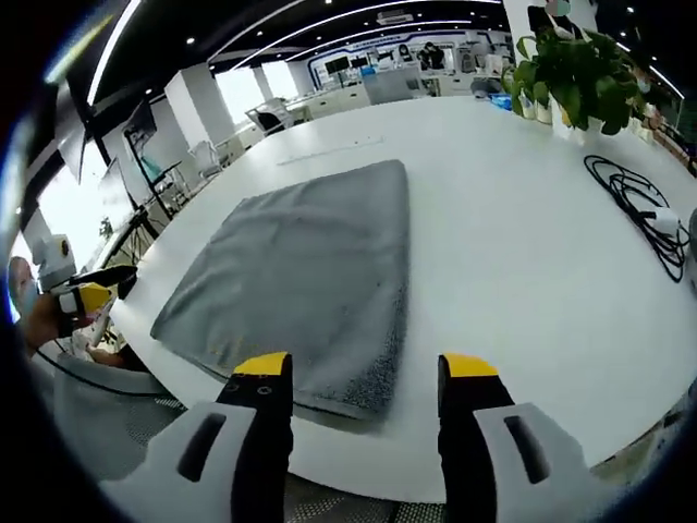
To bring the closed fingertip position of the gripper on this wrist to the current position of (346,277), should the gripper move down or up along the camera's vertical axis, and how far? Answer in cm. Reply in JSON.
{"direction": "up", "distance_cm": 3.4}

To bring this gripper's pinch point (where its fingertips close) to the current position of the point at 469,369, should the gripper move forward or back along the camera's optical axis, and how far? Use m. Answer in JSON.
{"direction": "back", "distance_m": 0.043}

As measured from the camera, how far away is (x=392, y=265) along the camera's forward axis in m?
0.22

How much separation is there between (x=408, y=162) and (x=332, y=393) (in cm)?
36.7

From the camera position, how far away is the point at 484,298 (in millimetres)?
171

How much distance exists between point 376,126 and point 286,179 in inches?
12.69

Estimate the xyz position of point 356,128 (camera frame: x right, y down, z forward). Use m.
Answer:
(-0.008, -0.404, 0.650)

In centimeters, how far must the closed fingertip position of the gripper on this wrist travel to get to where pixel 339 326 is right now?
6.9

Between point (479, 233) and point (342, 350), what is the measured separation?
7.05 inches

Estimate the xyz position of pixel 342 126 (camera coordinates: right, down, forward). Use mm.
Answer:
(-58, -452, 719)

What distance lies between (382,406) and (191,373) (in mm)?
218

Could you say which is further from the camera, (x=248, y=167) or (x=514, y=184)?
(x=248, y=167)

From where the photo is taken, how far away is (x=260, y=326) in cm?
20.6

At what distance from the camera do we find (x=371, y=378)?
151mm

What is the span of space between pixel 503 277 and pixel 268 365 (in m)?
0.20

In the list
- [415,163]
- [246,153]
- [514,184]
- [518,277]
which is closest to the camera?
[518,277]

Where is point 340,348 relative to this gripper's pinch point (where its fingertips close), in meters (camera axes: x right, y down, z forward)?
(-0.026, 0.019, 0.047)

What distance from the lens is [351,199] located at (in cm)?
32.5

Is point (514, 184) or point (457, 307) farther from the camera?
point (514, 184)

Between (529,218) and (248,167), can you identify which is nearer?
(529,218)

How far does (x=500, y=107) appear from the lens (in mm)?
569

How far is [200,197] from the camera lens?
68.9 cm

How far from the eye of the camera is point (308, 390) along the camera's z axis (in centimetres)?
15.3

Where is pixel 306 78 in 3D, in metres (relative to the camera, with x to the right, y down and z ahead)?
(-1.624, -5.464, 5.444)

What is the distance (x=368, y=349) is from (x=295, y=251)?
156 millimetres

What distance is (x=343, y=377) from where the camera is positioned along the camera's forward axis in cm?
15.6

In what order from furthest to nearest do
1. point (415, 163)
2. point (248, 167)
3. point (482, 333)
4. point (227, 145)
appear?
point (227, 145) > point (248, 167) > point (415, 163) > point (482, 333)
